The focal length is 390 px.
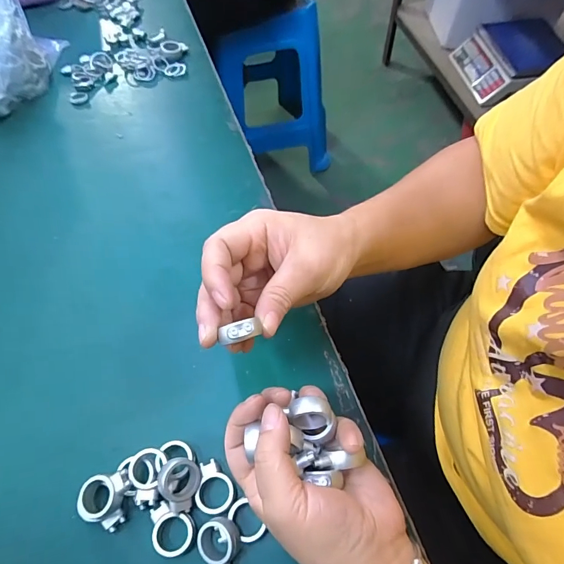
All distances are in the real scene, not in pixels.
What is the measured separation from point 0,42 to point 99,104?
0.361ft

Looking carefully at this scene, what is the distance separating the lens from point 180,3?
2.038ft

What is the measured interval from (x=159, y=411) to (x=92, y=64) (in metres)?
0.462

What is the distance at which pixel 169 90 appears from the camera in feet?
1.692

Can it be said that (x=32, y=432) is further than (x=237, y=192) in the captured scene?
No

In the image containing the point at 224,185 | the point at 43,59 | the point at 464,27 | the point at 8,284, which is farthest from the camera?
the point at 464,27

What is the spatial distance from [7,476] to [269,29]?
1.187m

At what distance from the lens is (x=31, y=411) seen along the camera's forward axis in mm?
283

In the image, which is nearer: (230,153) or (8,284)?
(8,284)

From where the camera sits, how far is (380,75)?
171.6cm

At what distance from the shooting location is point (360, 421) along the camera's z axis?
277 mm

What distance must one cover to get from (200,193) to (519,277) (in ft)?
0.996

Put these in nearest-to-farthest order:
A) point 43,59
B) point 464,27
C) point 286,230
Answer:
point 286,230 → point 43,59 → point 464,27

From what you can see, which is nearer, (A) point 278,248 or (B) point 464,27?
(A) point 278,248

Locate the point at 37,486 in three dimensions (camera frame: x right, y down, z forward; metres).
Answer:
(-0.170, 0.143, 0.255)

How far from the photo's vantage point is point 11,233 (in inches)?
15.26

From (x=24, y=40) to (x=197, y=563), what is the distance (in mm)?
597

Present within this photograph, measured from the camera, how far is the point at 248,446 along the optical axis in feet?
0.726

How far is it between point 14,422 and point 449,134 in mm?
1797

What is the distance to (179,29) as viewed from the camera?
573mm

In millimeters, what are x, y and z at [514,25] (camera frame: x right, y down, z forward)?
(713, -773, 1319)

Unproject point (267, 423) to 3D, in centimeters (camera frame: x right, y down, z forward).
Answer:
(-0.8, 7.9, 20.8)

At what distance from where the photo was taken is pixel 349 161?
4.981ft
